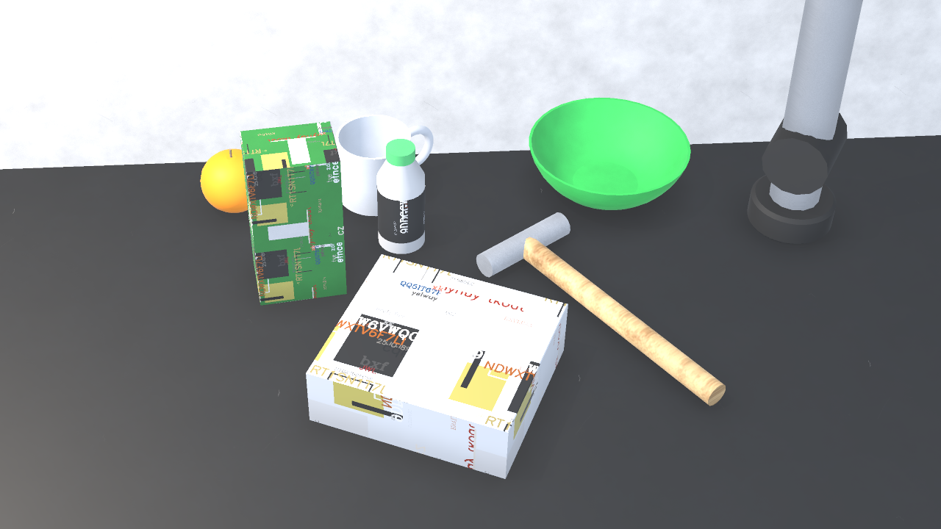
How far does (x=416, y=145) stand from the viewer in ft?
6.72

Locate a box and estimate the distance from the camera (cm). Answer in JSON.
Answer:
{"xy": [295, 211], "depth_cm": 136.3}

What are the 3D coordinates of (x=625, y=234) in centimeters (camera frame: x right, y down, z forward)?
(16.9, -3.2, 153.1)

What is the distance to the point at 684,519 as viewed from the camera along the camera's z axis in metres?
1.24

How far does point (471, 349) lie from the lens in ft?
4.28

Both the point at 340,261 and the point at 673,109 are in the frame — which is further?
the point at 673,109

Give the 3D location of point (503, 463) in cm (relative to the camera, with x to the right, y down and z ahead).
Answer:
(3.0, 17.9, 125.9)

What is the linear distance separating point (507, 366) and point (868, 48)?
0.98 metres

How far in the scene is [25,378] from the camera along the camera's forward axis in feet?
4.43

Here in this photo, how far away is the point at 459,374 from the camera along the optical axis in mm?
1280

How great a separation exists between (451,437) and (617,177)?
1.514 feet

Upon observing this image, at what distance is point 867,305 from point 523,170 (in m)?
0.41

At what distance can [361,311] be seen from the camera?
4.392 feet

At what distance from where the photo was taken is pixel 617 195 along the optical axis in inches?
58.73

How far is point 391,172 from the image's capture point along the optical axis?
143.9 centimetres

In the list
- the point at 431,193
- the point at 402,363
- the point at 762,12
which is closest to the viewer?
the point at 402,363

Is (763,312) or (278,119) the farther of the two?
(278,119)

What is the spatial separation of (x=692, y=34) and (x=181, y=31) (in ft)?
2.31

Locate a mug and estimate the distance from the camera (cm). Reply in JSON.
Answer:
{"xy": [370, 144], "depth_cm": 157.6}
